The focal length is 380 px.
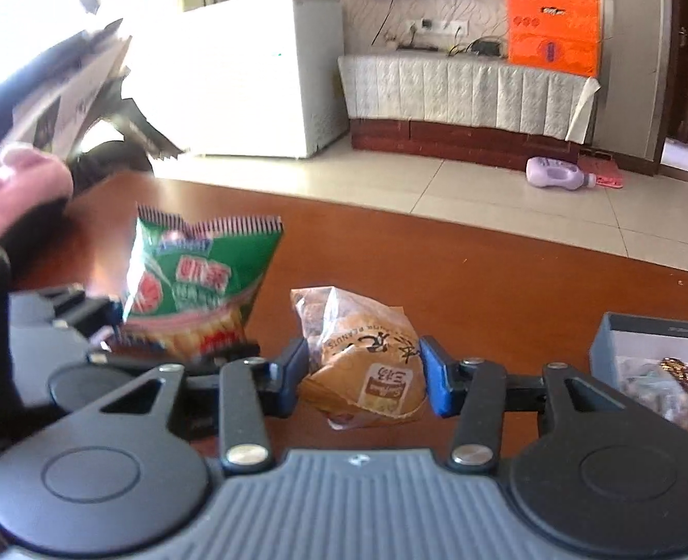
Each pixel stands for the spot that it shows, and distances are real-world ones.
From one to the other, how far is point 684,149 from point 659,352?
3.228 metres

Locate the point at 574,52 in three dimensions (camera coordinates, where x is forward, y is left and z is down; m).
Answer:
(1.176, -0.967, -0.939)

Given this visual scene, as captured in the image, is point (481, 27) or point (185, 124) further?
point (185, 124)

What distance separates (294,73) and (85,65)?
3.393ft

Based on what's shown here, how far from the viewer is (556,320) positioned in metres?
0.290

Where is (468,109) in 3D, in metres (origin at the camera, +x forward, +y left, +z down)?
(1.580, -0.576, -0.784)

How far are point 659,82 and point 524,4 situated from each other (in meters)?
0.925

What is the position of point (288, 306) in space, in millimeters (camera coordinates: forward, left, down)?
(339, 50, 24)

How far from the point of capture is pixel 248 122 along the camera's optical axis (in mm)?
1894

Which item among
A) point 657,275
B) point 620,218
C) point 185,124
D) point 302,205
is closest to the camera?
point 657,275

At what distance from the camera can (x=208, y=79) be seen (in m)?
1.815

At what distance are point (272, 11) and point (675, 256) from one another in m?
2.017

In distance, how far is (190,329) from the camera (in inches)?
8.19

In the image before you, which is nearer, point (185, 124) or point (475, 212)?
point (475, 212)

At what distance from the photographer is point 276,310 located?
336mm

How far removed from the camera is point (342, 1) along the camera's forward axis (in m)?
1.843

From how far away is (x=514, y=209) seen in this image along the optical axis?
1.378 metres

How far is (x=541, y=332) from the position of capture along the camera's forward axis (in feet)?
0.924

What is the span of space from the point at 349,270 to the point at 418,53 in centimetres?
179.5

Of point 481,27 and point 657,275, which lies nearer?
point 657,275

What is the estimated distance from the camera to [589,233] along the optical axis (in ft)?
3.941

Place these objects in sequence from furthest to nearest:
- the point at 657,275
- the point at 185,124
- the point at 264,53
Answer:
the point at 185,124
the point at 264,53
the point at 657,275

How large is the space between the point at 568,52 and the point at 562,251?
1.427 metres
